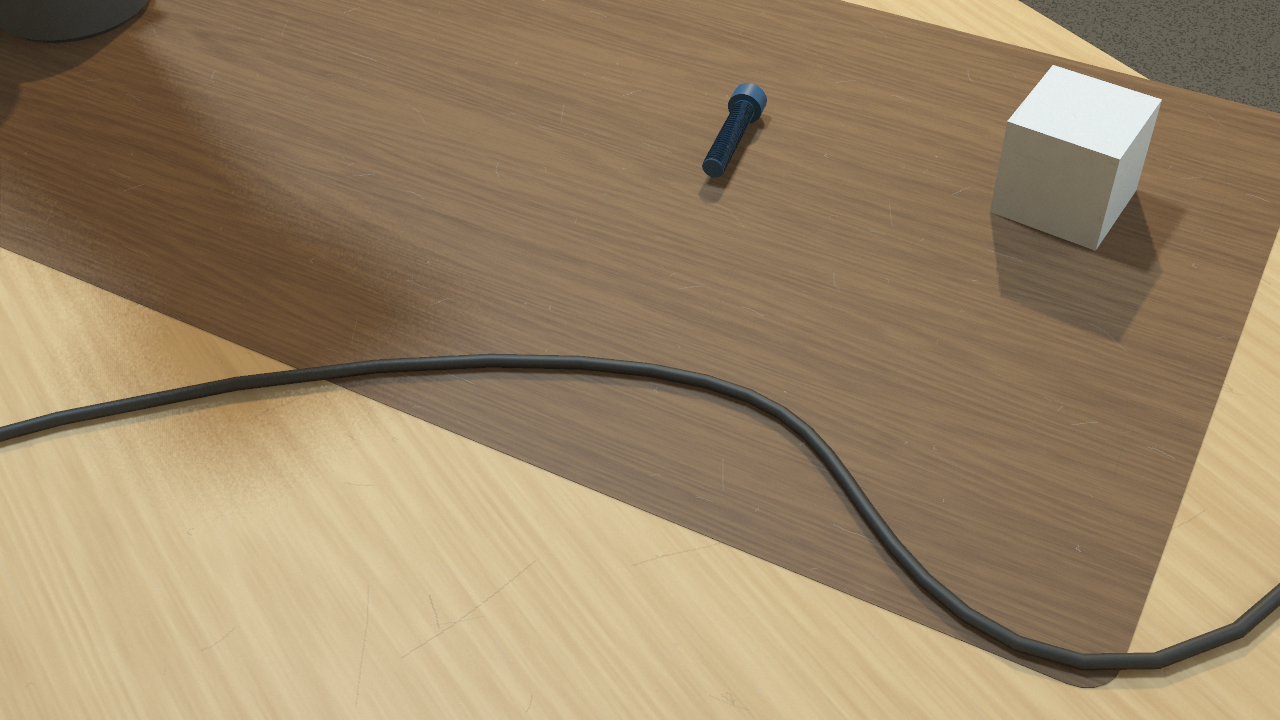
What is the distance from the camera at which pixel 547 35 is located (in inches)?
27.71

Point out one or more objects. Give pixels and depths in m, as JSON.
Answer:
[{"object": "block", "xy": [1073, 156], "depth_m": 0.564}]

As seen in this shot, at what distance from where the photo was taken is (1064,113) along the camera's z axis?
1.884 ft

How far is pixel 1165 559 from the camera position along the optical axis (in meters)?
0.478

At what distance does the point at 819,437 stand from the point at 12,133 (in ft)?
1.300

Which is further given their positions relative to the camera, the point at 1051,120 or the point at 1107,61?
the point at 1107,61

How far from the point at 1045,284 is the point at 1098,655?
17.5 centimetres

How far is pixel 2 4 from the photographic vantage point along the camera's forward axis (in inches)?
27.32

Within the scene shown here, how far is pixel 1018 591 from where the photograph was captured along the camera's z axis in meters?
0.470

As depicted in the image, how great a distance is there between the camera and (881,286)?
573 mm

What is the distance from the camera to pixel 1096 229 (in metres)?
0.579

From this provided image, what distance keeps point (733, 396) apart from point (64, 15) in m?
0.392

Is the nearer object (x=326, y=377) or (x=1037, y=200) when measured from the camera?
(x=326, y=377)

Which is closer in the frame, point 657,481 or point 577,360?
point 657,481

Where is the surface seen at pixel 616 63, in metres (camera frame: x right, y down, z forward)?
(-0.011, -0.140, 0.686)

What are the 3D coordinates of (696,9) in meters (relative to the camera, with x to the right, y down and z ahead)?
(0.028, -0.173, 0.717)

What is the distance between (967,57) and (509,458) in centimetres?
31.6

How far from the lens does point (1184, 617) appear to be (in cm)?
46.2
